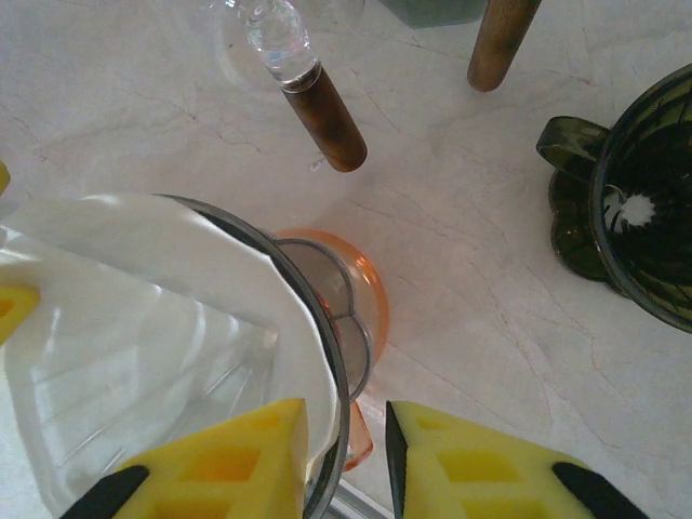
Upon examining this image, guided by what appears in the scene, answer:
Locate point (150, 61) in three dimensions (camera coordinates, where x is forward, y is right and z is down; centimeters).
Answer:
(28.0, -12.6, -13.3)

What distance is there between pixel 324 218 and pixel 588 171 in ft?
0.474

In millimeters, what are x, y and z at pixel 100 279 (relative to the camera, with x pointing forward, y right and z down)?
(127, -73, 6)

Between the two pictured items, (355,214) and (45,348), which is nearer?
(45,348)

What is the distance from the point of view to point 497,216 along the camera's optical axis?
246 mm

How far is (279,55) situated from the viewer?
0.517 feet

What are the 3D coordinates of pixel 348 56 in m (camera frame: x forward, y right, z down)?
(0.256, 0.005, -0.124)

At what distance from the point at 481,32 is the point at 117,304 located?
0.604 feet

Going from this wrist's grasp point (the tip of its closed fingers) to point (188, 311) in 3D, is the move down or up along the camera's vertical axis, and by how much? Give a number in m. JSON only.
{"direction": "up", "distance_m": 0.018}

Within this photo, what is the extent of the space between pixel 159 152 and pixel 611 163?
0.259 meters

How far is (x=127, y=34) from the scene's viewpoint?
0.925 feet

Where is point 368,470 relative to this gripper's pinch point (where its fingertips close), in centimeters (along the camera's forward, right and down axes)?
(17.8, 1.6, 9.9)

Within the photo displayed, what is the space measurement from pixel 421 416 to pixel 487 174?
196mm

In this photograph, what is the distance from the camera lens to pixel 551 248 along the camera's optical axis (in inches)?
9.53

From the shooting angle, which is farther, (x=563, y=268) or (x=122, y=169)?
(x=122, y=169)

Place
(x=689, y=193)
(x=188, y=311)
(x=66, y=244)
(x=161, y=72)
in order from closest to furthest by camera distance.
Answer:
1. (x=66, y=244)
2. (x=188, y=311)
3. (x=689, y=193)
4. (x=161, y=72)

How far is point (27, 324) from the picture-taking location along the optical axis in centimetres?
12.1

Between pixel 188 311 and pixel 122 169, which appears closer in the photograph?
pixel 188 311

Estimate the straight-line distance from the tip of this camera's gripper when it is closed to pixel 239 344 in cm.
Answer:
6.3

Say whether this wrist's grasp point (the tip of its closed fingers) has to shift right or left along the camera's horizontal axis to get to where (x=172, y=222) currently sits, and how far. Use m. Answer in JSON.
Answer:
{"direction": "left", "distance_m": 0.045}

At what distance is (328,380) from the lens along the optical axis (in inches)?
4.07

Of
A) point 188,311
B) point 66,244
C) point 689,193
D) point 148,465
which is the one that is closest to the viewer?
point 148,465

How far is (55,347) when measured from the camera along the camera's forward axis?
12.9cm

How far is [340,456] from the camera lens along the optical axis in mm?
109

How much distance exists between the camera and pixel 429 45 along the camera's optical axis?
24.7cm

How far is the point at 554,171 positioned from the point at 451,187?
0.188 ft

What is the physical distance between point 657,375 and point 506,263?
0.338ft
